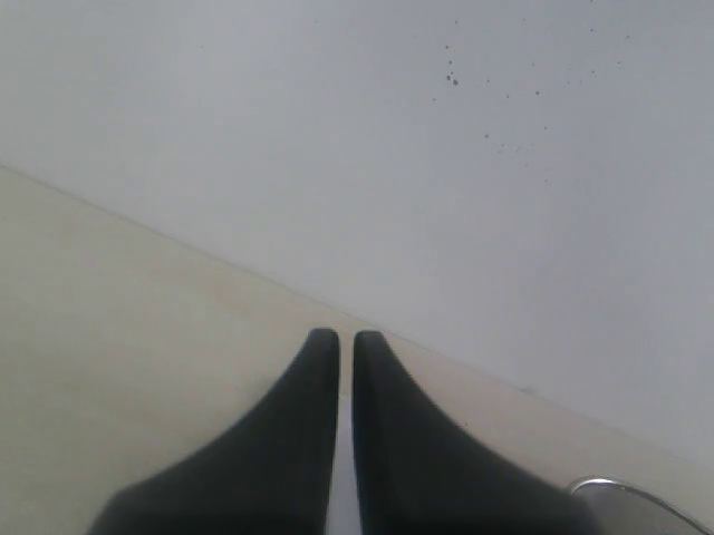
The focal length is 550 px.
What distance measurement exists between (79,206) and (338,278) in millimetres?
297

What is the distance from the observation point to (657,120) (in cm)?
55.4

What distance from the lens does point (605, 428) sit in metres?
0.73

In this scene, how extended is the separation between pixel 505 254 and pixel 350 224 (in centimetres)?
17.9

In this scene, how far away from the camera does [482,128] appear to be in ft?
1.86

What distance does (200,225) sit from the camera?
62.5cm

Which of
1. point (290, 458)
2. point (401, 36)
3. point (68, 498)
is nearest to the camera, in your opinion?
point (290, 458)

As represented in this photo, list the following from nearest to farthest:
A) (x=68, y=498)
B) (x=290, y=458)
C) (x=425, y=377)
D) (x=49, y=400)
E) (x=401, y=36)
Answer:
(x=290, y=458) < (x=68, y=498) < (x=49, y=400) < (x=401, y=36) < (x=425, y=377)

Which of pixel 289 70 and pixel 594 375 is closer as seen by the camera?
pixel 289 70

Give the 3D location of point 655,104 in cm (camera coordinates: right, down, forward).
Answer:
(29.7, -13.7, 54.8)

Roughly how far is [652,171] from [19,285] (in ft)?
1.99

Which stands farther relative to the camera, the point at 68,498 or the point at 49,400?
the point at 49,400

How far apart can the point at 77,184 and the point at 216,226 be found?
0.512ft

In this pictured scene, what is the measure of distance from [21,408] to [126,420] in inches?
2.53

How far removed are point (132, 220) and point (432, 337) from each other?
14.90 inches

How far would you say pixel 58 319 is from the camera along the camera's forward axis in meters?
0.44

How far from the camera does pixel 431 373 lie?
25.37 inches

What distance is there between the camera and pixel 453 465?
0.213 ft

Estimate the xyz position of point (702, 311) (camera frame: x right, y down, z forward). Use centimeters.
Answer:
(40.5, 8.1, 64.6)

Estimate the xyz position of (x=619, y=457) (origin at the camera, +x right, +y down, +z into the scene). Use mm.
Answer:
(322, 262, 674)

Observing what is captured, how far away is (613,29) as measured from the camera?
524 millimetres

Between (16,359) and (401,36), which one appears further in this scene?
(401,36)

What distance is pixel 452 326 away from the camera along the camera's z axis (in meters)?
0.67
